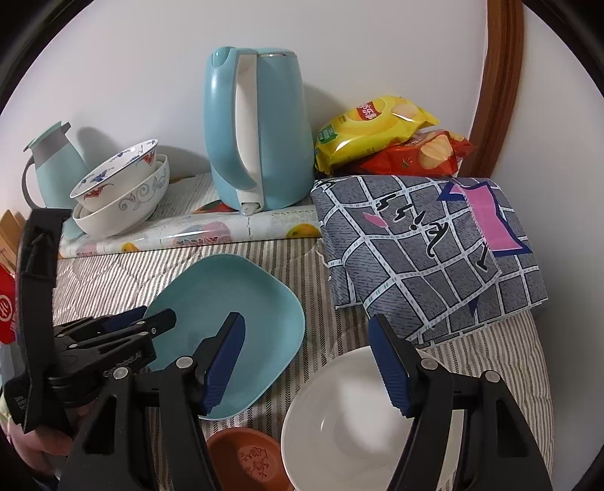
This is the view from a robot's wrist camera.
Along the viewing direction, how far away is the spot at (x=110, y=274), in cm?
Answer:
25.2 cm
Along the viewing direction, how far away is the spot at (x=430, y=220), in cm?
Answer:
21.8 cm
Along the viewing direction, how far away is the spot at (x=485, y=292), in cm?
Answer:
19.8 cm
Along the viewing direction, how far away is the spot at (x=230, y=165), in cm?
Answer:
19.1 cm
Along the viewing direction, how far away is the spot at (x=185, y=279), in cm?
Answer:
21.4 cm
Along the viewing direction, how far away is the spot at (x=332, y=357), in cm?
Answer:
19.1 cm
